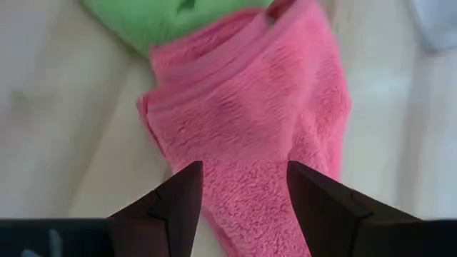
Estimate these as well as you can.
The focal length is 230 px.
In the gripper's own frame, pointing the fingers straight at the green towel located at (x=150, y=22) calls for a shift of 5.3 centimetres left and 6.7 centimetres up.
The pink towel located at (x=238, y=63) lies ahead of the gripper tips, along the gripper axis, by 2.4 centimetres.
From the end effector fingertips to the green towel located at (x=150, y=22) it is 9.6 centimetres.
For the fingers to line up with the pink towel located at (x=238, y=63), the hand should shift 0.4 centimetres left.
